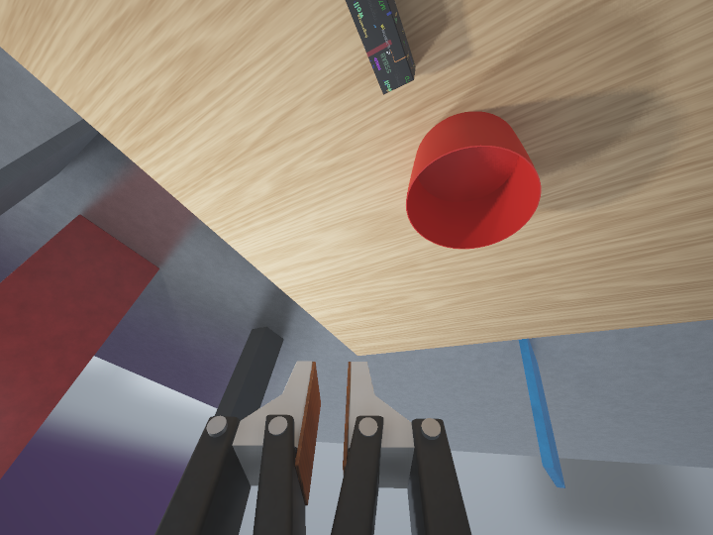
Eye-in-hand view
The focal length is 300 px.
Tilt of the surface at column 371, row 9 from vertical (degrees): 90
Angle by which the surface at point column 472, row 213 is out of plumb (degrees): 5
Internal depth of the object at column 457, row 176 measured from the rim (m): 0.086
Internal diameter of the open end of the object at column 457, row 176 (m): 0.135
